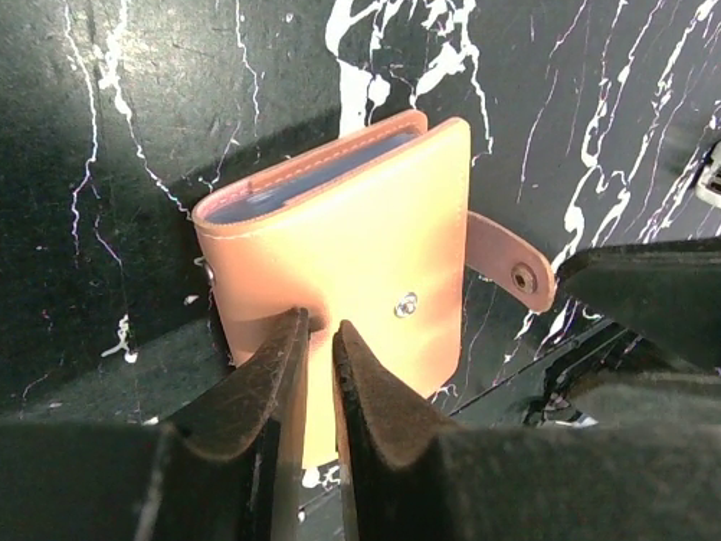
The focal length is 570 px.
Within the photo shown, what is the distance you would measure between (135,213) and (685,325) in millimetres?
168

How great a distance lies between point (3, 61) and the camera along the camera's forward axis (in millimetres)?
89

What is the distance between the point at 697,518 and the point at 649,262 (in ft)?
0.495

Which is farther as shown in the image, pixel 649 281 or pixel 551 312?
pixel 551 312

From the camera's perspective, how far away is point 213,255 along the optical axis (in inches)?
4.93

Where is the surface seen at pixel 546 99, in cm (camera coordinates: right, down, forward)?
(6.6, -6.1, 20.4)

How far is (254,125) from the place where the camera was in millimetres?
128

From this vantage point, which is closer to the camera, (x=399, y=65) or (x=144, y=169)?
(x=144, y=169)

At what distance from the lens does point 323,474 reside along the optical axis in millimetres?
246

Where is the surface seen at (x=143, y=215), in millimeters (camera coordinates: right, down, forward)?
(-48, -12, 122)

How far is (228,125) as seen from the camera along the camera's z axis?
0.124 meters

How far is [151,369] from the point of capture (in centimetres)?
14.8

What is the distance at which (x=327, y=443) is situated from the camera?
187 millimetres

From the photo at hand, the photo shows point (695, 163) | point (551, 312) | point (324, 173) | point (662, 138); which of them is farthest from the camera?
point (695, 163)

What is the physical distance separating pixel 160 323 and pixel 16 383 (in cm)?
3.5

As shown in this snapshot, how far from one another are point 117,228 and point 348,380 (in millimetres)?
61

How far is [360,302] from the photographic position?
155 mm

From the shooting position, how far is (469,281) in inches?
9.42

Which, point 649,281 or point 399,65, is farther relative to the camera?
point 649,281

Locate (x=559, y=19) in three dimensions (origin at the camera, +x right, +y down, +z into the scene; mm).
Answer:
(64, -81, 183)

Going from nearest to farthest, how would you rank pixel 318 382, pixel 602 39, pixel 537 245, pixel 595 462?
1. pixel 595 462
2. pixel 318 382
3. pixel 602 39
4. pixel 537 245

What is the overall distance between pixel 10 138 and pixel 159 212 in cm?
3.5

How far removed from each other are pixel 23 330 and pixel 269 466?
0.077 m
